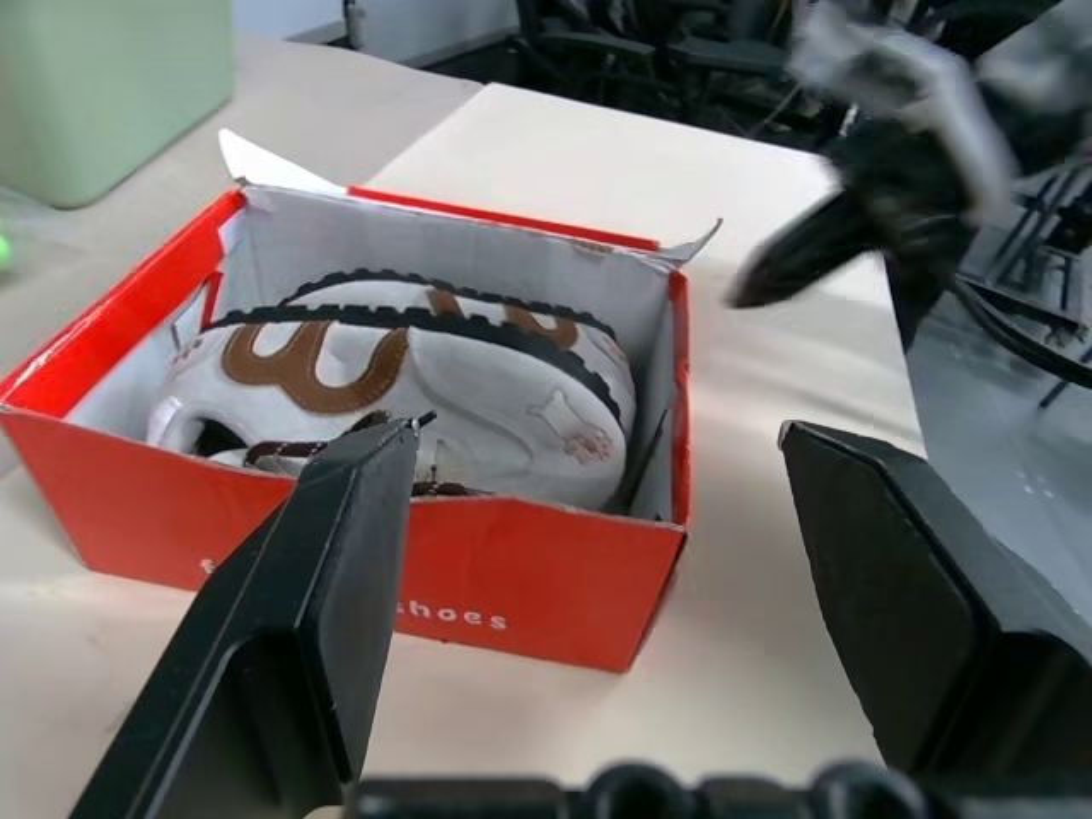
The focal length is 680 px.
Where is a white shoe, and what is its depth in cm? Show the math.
Position in the image: (533, 427)
Edge pixels: (176, 357), (632, 411)
Size in pixels = √((632 - 176)² + (411 - 357)²) = 459 px
True size ≈ 15.8 cm
Depth = focal length · true size / size in pixels = 680 · 15.8 / 459 = 23.4 cm
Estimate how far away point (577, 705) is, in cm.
22.2
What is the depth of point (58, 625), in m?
0.220
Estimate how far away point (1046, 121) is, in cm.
20.7
